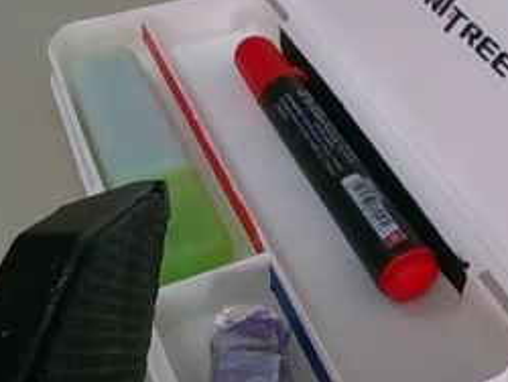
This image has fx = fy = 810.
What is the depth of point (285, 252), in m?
0.25
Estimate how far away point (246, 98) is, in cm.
30.4
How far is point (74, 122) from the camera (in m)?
0.28
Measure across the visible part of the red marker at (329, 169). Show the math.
Real size ~ 1.7 cm
Opposite edges: (311, 182), (355, 152)
Apparent size = sqrt((355 - 311)**2 + (182 - 152)**2) = 53 px
